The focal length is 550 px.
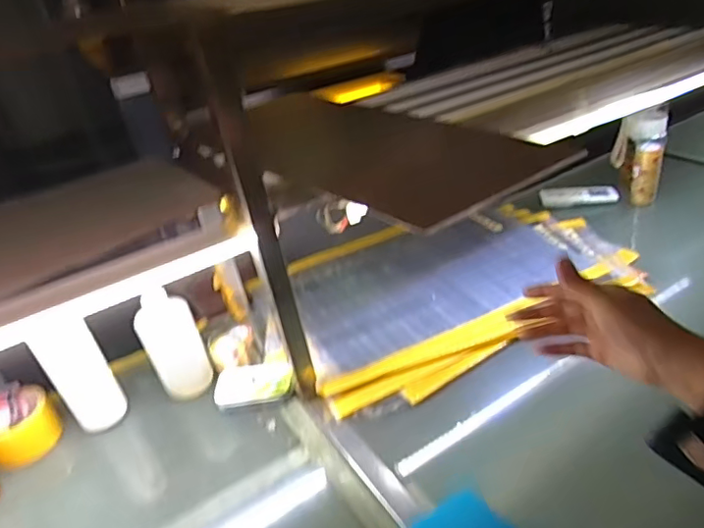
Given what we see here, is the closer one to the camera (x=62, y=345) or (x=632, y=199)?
(x=62, y=345)

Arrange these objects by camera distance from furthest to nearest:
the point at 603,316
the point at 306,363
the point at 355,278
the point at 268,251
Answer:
1. the point at 355,278
2. the point at 306,363
3. the point at 268,251
4. the point at 603,316

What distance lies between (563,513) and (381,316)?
41.8 centimetres

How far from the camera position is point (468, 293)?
941 millimetres

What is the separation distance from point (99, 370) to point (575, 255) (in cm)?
81.0

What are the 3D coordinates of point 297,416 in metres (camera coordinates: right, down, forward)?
(-0.075, 0.217, 0.777)

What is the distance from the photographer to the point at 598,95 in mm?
820

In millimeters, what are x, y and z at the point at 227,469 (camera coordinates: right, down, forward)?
(-164, 275, 734)

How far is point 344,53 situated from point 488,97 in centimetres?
100.2

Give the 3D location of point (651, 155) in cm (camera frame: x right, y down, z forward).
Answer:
(59.1, -21.3, 106.0)

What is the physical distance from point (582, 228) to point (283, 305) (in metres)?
0.650

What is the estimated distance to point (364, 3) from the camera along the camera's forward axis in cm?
153.5

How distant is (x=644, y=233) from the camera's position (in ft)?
5.463

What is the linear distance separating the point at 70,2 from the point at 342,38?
35.24 inches

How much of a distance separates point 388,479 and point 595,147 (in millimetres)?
879

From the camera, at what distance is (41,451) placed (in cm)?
78.0

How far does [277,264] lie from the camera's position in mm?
683

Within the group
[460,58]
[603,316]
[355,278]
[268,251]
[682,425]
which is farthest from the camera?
[460,58]

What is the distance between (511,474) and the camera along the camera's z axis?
847mm

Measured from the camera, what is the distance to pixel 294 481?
676mm

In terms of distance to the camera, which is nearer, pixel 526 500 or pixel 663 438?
pixel 663 438

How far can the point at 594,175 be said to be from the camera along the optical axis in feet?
3.965

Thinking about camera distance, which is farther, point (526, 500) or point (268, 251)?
point (526, 500)
